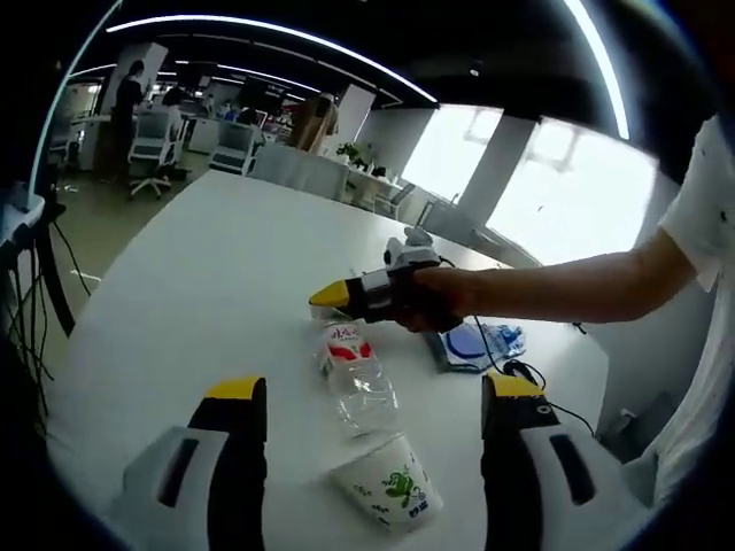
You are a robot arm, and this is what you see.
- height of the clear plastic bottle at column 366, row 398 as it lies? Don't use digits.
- fifty-six millimetres
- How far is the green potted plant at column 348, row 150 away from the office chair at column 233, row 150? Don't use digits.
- one thousand eight hundred eighteen millimetres
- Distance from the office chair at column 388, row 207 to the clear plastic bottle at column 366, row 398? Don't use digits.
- three thousand fourteen millimetres
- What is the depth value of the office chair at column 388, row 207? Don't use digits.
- three thousand fifty-nine millimetres
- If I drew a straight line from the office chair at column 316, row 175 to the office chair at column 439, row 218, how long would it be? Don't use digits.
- one thousand five hundred ninety-eight millimetres
